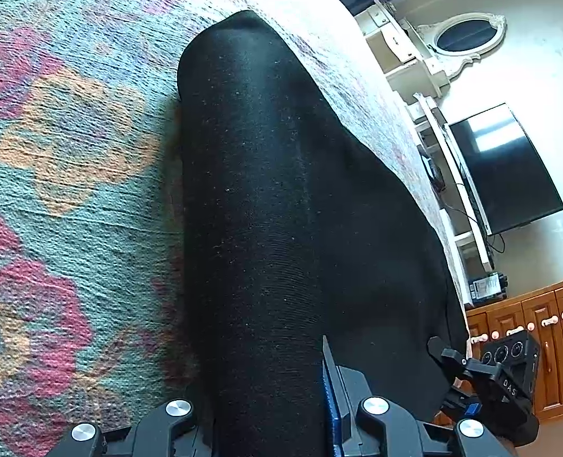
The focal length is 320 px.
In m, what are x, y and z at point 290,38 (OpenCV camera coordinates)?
(0.013, -0.257, 0.375)

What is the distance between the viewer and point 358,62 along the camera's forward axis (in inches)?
27.85

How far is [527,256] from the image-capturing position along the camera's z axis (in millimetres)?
1459

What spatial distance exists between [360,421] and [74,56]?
0.189 metres

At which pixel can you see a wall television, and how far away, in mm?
(504, 167), 1497 mm

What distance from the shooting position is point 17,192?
0.277 feet

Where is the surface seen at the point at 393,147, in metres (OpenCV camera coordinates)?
(0.216, -0.161, 0.585)

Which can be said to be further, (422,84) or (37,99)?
(422,84)

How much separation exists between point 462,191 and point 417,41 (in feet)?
4.838

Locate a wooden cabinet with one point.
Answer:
(551, 350)

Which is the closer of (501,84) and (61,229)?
(61,229)

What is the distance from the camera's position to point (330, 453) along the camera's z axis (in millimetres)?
68

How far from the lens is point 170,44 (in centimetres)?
17.6

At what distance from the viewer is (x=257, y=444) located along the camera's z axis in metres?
0.067

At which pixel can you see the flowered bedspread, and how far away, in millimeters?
[15,188], 84 millimeters

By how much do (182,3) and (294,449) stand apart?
29.6cm

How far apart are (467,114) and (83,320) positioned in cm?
247.5

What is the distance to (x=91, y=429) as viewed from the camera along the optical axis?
0.187 feet

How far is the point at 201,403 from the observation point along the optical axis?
81mm

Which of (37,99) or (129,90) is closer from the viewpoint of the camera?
(37,99)
